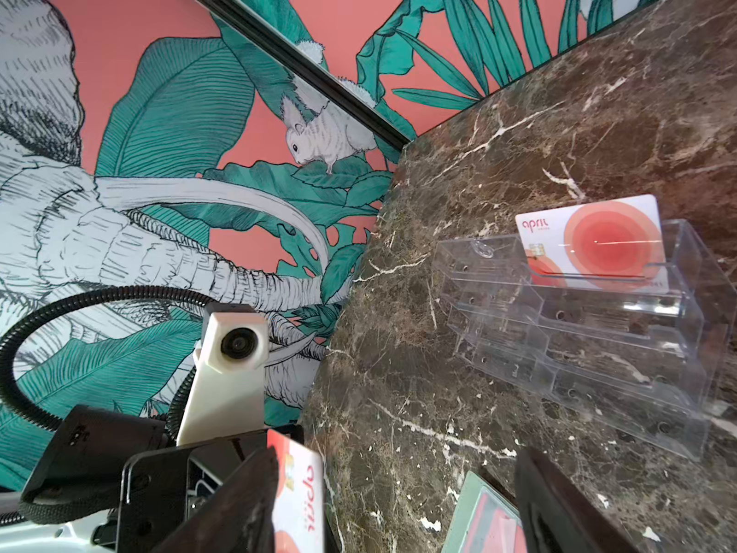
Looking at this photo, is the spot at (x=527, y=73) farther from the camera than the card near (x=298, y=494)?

yep

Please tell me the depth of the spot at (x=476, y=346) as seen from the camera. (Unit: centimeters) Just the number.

35.0

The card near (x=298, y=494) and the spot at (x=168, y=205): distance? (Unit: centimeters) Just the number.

68.1

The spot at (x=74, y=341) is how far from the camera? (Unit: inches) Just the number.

23.9

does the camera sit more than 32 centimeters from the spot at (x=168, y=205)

yep

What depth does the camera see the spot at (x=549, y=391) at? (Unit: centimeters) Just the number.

25.8

